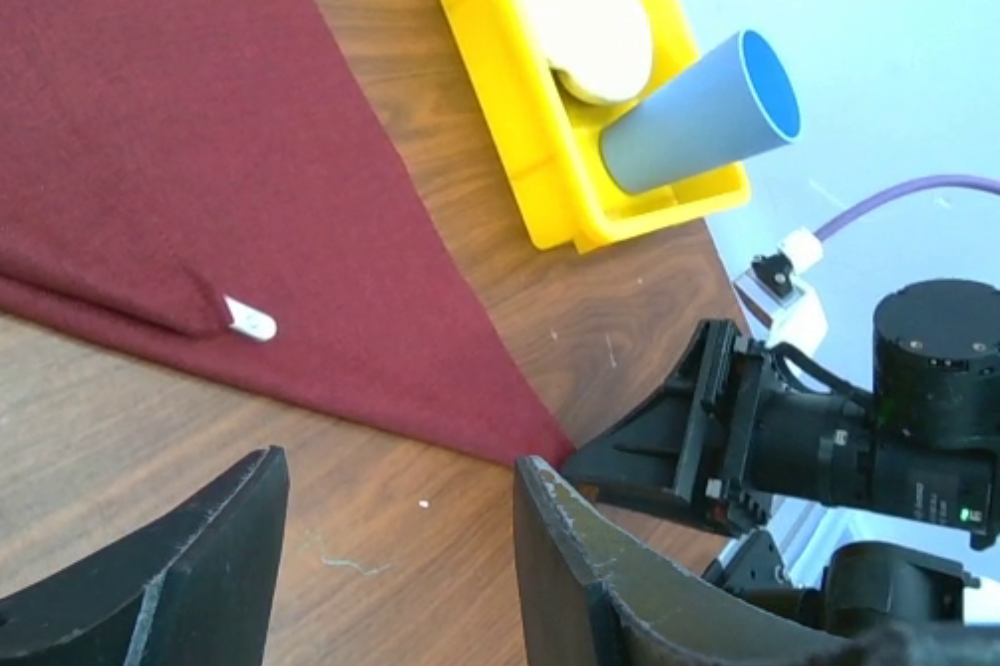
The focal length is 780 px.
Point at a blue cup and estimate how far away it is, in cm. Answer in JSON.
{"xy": [730, 108], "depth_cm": 52.9}
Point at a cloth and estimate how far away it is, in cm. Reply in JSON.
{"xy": [80, 112], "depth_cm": 33.1}
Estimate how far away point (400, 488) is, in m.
0.396
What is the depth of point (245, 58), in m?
0.399
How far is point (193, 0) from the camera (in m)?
0.385
